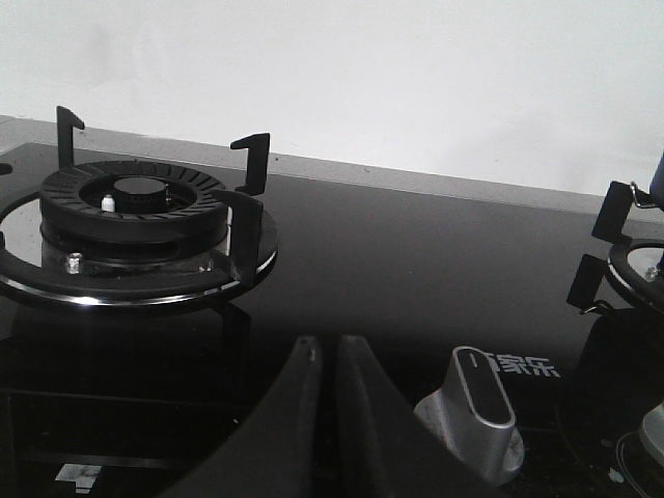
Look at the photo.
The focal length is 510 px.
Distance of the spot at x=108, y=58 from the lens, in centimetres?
53.1
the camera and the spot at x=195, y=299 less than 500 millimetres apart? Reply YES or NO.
YES
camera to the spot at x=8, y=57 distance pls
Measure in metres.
0.525
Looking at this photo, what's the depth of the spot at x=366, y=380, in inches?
3.6
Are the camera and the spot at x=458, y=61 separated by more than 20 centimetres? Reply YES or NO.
YES
